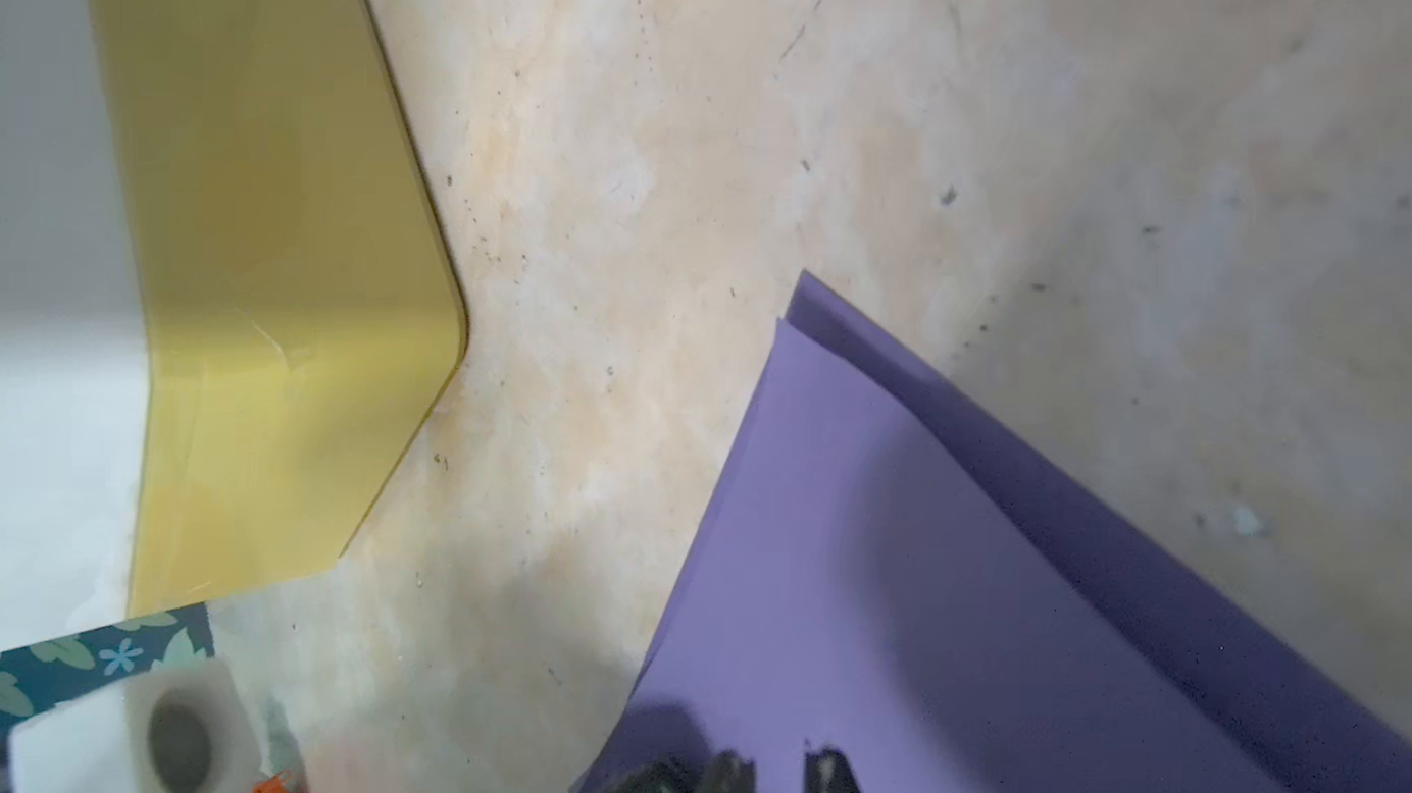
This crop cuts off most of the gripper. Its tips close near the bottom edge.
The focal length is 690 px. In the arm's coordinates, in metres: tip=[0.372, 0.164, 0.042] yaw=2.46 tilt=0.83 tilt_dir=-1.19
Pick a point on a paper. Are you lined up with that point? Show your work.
Paper: at (1018, 649)
Spot straight below the gripper: (886, 702)
Error right in the image ≈ 0.022 m
Error up in the image ≈ 0.016 m
Image right, in the arm's axes = (cos(yaw), sin(yaw)) = (cos(2.46), sin(2.46)) = (-0.777, 0.630)
Image up, in the arm's axes = (-sin(yaw), cos(yaw)) = (-0.630, -0.777)
Move = error right * image right + error up * image up = 0.022 * (-0.777, 0.630) + 0.016 * (-0.630, -0.777) = (-0.027, 0.001) m
Goal = tip + move = (0.372, 0.164) + (-0.027, 0.001) = (0.345, 0.165) m
Length of the move = sqrt((-0.027)^2 + 0.001^2) = 0.027 m
Lined up (within 0.02 m)? 0.027 >= 0.02, so no
